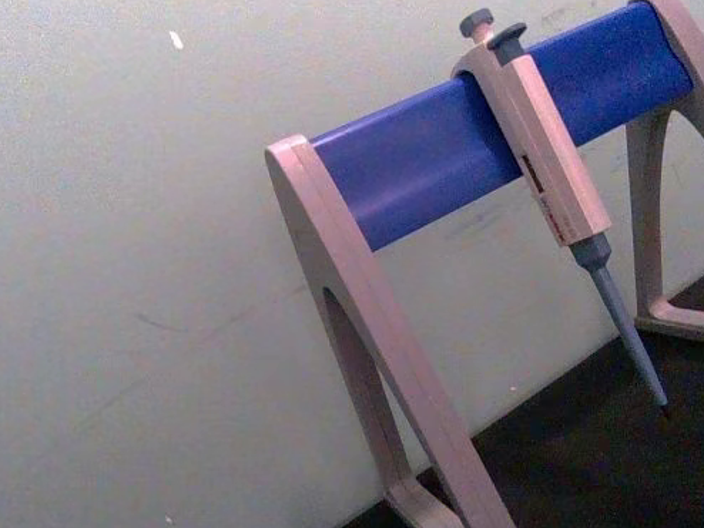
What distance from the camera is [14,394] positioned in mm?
343

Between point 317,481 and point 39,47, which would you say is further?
point 317,481

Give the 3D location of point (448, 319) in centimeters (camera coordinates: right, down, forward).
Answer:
(7.3, 4.2, 42.8)

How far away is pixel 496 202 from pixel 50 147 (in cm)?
30.7

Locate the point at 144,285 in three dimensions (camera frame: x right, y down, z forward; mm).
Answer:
(-133, 14, 360)

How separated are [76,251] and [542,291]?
0.343 meters

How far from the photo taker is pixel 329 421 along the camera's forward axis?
0.410 m

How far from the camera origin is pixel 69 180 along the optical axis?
13.28 inches

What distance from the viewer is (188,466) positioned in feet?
1.261

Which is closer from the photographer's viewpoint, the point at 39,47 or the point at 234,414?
the point at 39,47

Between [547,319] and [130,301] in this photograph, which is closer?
[130,301]

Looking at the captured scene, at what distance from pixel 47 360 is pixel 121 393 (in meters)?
0.049

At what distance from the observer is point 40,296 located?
1.118ft

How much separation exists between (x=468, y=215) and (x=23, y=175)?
297mm

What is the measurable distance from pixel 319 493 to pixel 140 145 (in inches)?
10.85

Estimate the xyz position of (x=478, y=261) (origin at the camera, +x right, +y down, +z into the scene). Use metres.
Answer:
(0.096, -0.002, 0.431)

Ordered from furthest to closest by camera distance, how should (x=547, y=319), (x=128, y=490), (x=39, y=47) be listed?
(x=547, y=319) > (x=128, y=490) > (x=39, y=47)

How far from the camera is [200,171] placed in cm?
36.2

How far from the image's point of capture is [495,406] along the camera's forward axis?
45.0 centimetres

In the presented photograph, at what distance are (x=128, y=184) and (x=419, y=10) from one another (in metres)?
0.231

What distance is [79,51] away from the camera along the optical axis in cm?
33.0

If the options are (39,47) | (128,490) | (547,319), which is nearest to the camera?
(39,47)

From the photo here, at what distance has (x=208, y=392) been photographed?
38.2 centimetres
